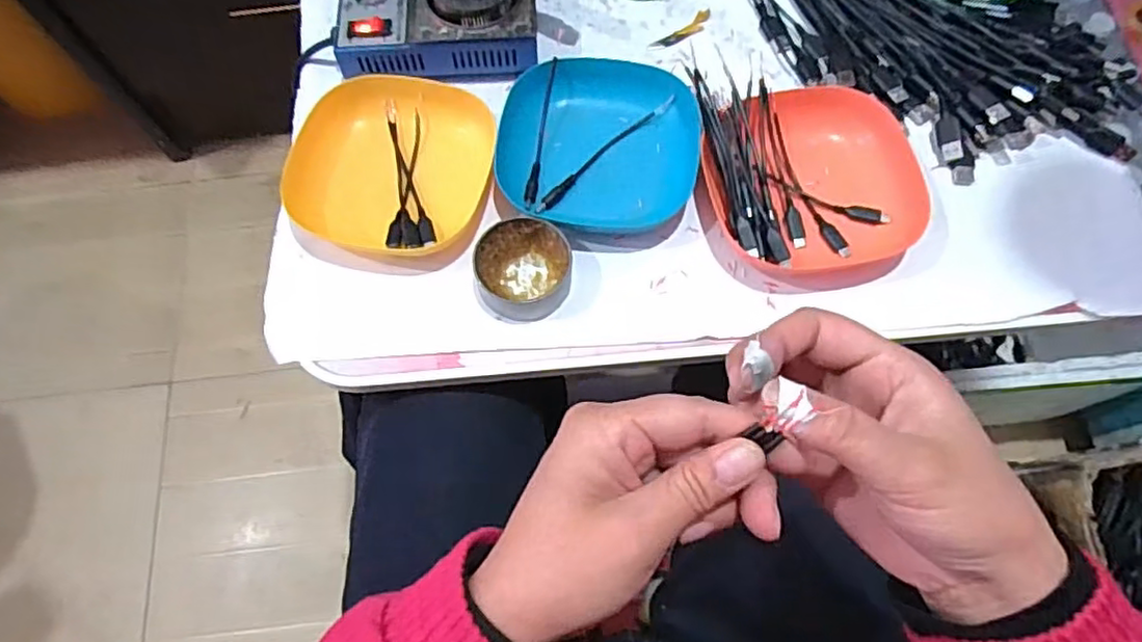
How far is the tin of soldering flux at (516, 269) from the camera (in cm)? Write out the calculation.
Edge pixels: (522, 217), (522, 322)
True span ≈ 7.0 cm
Apparent span = 322 - 217 = 105 px
Focal length ≈ 680 px
Depth = focal length * true span / apparent span = 680 * 7.0 / 105 = 45.3 cm
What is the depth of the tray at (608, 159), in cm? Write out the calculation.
Edge pixels: (494, 152), (700, 152)
True span ≈ 14.9 cm
Apparent span = 700 - 494 = 206 px
Depth = focal length * true span / apparent span = 680 * 14.9 / 206 = 49.2 cm
